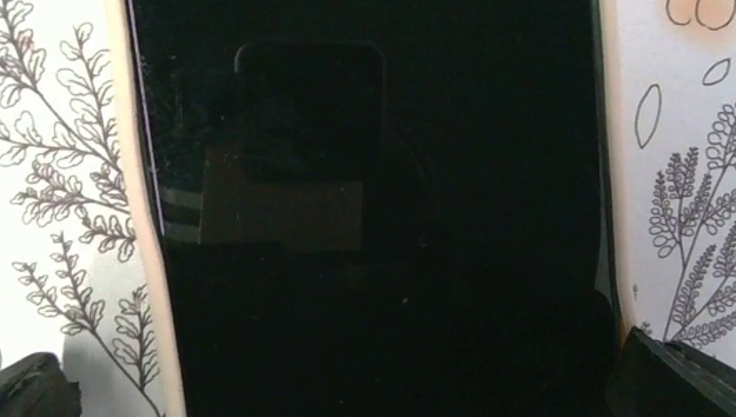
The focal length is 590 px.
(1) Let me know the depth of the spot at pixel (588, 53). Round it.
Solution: 0.10 metres
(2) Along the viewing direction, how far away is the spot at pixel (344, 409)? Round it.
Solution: 0.10 metres
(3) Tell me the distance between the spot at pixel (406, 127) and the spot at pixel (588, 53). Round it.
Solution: 0.03 metres
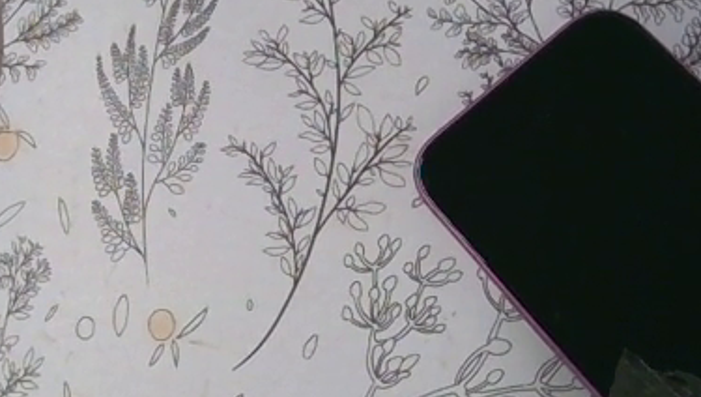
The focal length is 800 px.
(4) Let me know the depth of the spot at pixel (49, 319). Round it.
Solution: 0.23 metres
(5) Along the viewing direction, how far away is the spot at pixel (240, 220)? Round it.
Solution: 0.22 metres
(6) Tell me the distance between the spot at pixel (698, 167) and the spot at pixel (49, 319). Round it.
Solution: 0.18 metres
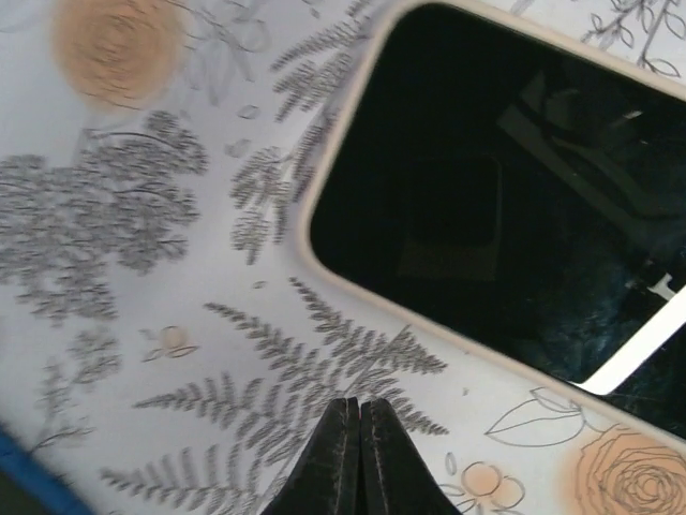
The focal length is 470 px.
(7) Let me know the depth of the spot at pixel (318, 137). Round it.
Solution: 0.13 metres
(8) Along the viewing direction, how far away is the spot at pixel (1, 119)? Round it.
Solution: 0.15 metres
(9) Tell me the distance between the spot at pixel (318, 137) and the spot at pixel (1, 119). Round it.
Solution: 0.10 metres
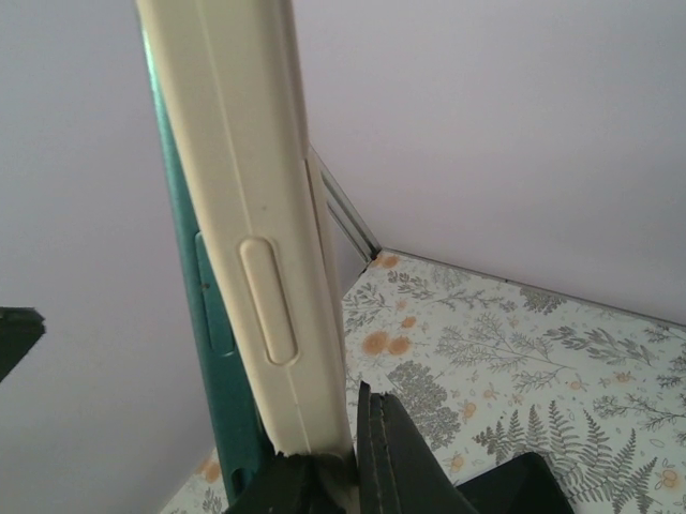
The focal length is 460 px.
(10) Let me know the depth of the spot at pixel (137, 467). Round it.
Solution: 0.66 metres
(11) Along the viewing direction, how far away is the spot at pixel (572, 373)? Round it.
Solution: 0.47 metres
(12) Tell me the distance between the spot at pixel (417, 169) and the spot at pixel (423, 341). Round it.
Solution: 0.22 metres
